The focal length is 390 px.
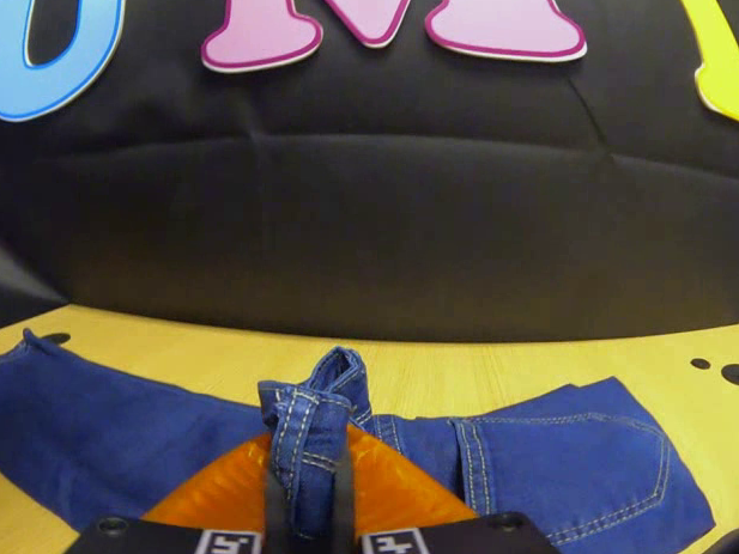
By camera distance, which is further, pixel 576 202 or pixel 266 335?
pixel 266 335

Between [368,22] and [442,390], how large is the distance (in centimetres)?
40.7

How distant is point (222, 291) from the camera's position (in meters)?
0.455

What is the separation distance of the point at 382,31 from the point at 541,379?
41.8 centimetres

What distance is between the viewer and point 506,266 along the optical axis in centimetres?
39.2

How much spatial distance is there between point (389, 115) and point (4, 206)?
2.104ft

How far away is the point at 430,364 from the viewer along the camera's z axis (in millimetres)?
414

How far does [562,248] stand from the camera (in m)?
0.372

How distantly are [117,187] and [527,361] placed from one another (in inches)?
21.40

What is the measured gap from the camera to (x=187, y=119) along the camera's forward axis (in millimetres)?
340

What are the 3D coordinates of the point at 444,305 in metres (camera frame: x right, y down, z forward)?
(0.086, 0.037, 0.428)

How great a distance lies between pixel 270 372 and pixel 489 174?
0.323 m

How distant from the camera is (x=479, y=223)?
1.217ft

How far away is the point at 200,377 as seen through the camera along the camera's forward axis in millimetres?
376

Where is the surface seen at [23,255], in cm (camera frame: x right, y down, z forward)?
(-60.2, -3.5, 47.0)

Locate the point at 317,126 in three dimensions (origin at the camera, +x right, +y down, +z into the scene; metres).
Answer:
(-0.045, -0.164, 0.339)

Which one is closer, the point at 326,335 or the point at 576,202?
the point at 576,202

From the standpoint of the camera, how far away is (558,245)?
371 millimetres

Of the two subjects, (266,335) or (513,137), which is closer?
(513,137)

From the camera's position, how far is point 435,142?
33.7 cm

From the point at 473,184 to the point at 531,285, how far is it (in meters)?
0.142
